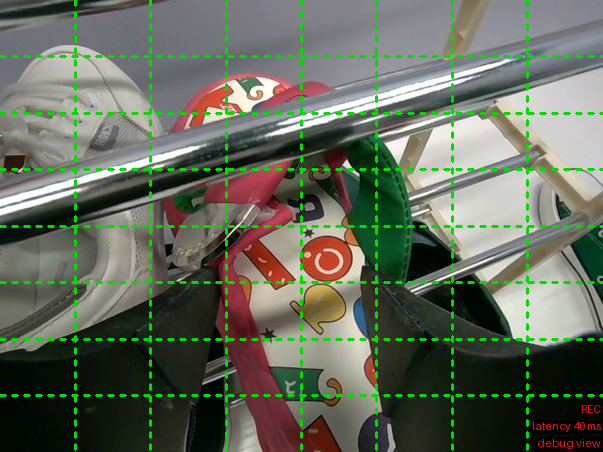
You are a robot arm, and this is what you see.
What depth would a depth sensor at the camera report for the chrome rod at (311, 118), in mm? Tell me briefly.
98 millimeters from the camera.
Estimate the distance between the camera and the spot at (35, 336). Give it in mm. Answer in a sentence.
I'd estimate 127 millimeters.
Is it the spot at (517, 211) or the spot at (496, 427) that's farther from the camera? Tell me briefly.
the spot at (517, 211)
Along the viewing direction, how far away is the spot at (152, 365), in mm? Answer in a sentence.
I'd estimate 86 millimeters.
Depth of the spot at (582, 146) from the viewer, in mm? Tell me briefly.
Roughly 533 millimeters.
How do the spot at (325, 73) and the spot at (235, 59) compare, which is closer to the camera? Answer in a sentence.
The spot at (235, 59) sits closer.
